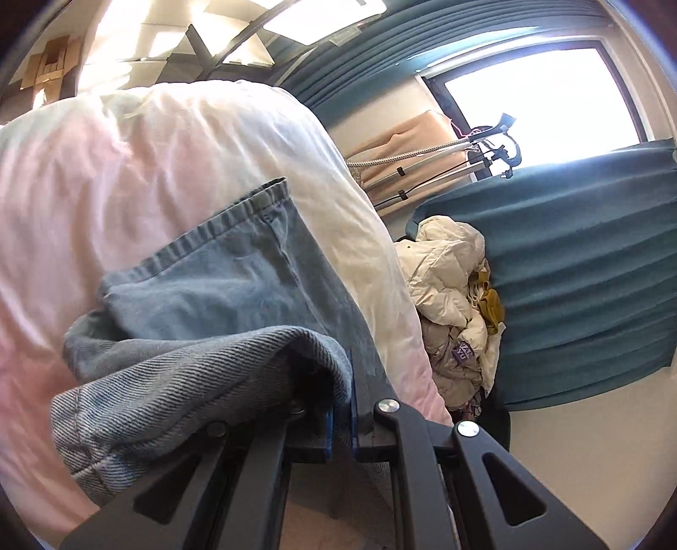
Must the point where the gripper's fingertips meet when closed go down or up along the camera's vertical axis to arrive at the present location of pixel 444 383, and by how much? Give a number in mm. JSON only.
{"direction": "down", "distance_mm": 384}

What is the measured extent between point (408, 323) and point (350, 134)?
49.27 inches

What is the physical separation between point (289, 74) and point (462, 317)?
152.6 centimetres

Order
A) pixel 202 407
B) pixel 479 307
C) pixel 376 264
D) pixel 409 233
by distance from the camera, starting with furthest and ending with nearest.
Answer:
pixel 409 233, pixel 479 307, pixel 376 264, pixel 202 407

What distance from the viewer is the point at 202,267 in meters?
0.174

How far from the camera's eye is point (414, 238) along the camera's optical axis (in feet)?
3.520

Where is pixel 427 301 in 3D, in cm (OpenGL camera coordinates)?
(32.2, -4.7, -89.6)

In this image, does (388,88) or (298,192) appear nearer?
(298,192)

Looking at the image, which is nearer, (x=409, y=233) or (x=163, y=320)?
(x=163, y=320)

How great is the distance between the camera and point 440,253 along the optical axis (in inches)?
35.19

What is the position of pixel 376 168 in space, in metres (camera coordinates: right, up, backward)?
(0.198, 0.611, -1.204)

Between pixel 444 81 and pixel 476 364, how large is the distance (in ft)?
4.846

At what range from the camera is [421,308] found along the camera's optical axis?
2.993ft

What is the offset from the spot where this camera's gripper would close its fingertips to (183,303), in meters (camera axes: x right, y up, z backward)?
(-0.102, 0.025, -0.019)

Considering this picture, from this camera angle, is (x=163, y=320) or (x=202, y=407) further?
(x=163, y=320)

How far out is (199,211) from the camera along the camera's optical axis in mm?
181

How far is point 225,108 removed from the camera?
20.6 centimetres

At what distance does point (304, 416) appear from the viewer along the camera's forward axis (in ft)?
0.243

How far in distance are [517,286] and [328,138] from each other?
133.6cm

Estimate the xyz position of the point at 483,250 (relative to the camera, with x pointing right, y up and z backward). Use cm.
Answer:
(73.1, 19.0, -114.0)

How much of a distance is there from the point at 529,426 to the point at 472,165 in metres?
1.846

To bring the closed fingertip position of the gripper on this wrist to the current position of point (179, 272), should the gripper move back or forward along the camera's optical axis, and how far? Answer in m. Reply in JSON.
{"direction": "forward", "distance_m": 0.029}

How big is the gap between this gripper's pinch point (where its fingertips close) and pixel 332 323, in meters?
0.145

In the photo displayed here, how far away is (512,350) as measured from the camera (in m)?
1.332

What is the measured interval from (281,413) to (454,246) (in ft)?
3.214

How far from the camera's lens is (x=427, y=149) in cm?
89.8

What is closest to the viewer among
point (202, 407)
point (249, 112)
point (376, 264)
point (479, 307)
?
point (202, 407)
